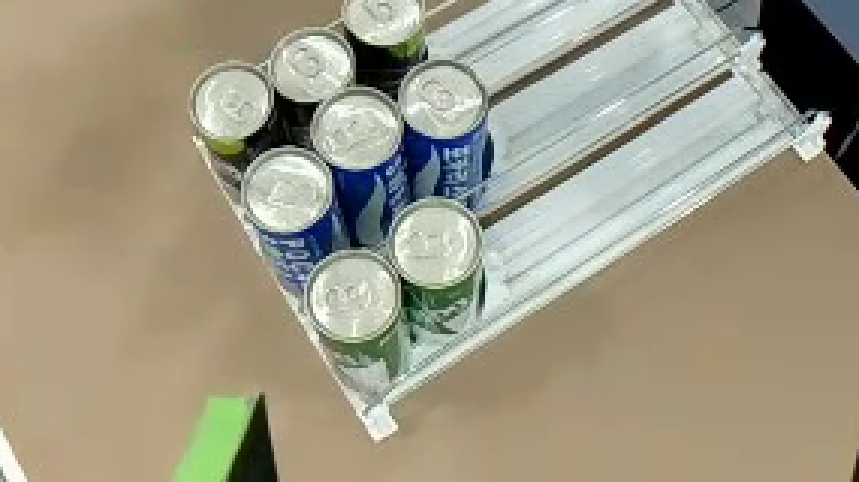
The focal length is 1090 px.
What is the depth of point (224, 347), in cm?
68.8
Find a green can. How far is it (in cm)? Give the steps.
Position in the image: (438, 233)
Endpoints: (396, 271), (483, 271)
Size in the image = 483 - 396 = 87 px
Real size: about 4.7 cm
Distance = focal length * real size / size in the image = 1090 * 4.7 / 87 = 58.9 cm
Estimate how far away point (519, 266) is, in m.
0.721
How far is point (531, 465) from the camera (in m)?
0.669
